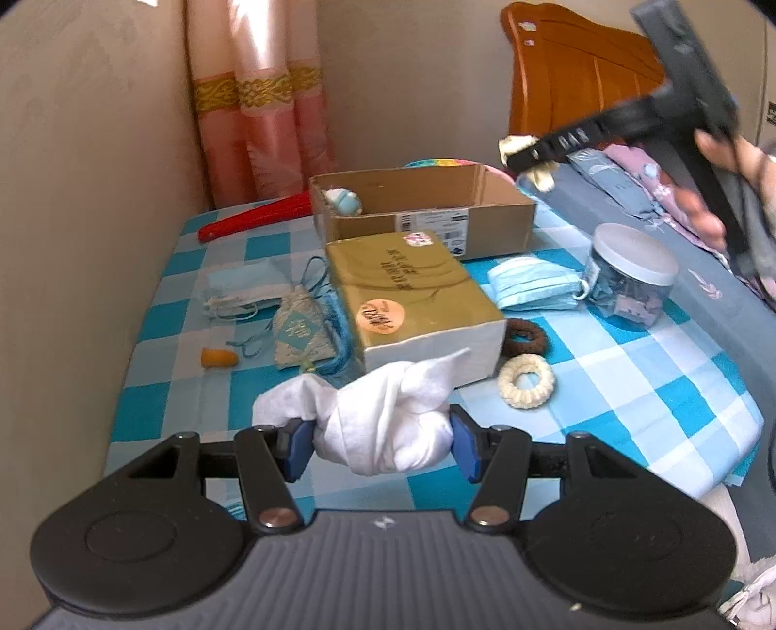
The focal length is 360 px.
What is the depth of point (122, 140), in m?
0.270
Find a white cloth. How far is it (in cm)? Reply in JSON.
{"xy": [389, 420], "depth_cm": 12.7}
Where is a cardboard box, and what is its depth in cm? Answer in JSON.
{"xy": [411, 300], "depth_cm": 23.5}
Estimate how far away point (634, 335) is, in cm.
29.5
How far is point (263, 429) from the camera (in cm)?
10.4
